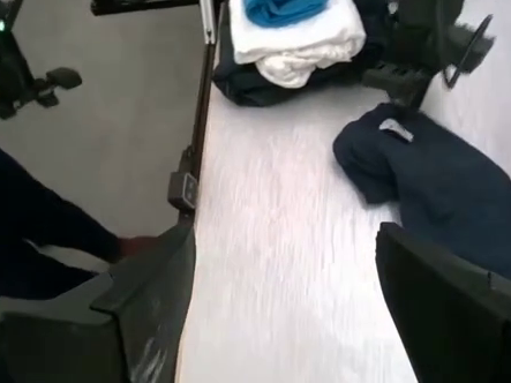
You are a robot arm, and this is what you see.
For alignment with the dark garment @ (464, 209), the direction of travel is right.
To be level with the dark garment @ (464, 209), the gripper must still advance 32.7 cm.
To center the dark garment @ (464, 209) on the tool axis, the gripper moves 25.8 cm right and 14.6 cm down.
